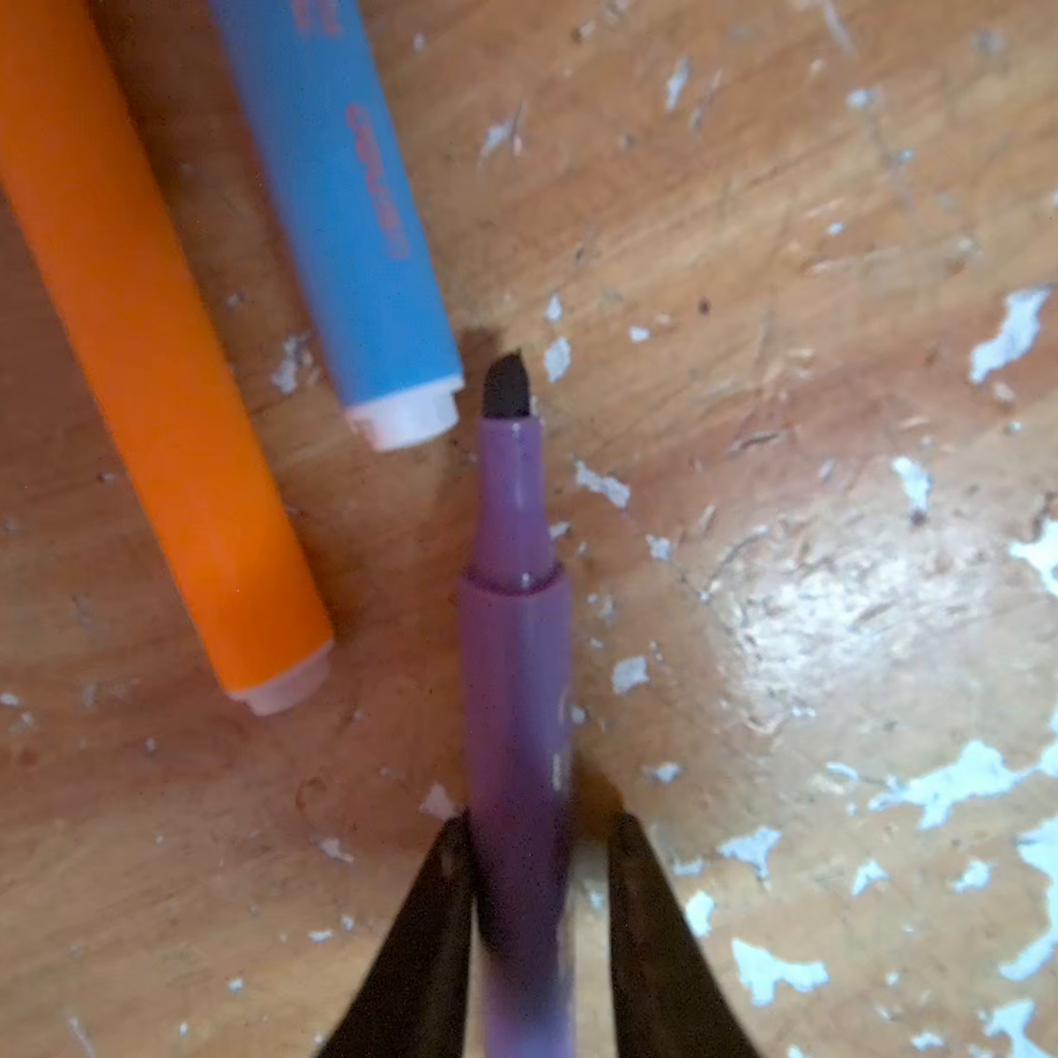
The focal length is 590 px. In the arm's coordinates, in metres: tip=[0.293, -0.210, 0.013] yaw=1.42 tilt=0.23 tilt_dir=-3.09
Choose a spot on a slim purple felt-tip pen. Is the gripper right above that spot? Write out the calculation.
Slim purple felt-tip pen: at (520, 698)
Going straight down, the gripper lands at: (528, 852)
Gap right in the picture ≈ 0.000 m
Gap up in the picture ≈ 0.030 m
Picture right, in the arm's axes = (cos(yaw), sin(yaw)) = (cos(1.42), sin(1.42)) = (0.150, 0.989)
Picture up, in the arm's axes = (-sin(yaw), cos(yaw)) = (-0.989, 0.150)
Move = gap right · picture right + gap up · picture up = 0.000 · (0.150, 0.989) + 0.030 · (-0.989, 0.150) = (-0.030, 0.004) m
Goal = tip + move = (0.293, -0.210) + (-0.030, 0.004) = (0.263, -0.206) m
Length of the move = √((-0.030)² + 0.004²) = 0.030 m
Lined up (within 0.02 m)? 0.030 ≥ 0.02, so no
